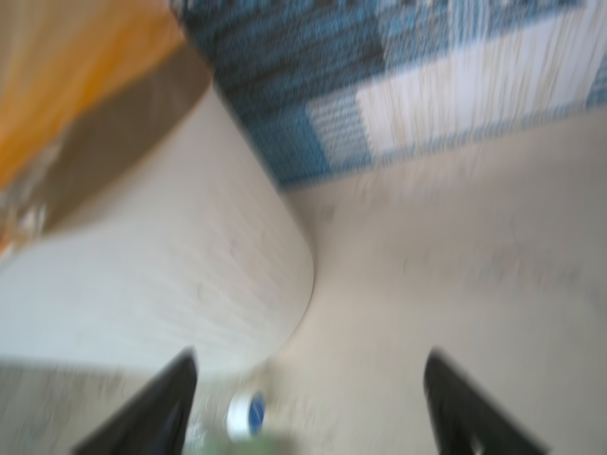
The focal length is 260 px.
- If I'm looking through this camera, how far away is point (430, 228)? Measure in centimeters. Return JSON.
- {"result_cm": 29.2}
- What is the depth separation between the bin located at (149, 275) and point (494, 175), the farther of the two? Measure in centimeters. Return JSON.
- {"result_cm": 14.1}
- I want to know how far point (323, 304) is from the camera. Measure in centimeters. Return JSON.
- {"result_cm": 30.2}
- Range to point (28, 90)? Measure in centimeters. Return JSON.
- {"result_cm": 9.2}
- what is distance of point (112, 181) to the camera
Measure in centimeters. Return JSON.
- {"result_cm": 11.5}
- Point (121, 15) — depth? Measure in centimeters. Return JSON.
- {"result_cm": 11.7}
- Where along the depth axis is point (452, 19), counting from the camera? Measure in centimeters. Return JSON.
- {"result_cm": 25.5}
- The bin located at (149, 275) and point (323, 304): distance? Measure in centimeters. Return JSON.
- {"result_cm": 19.7}
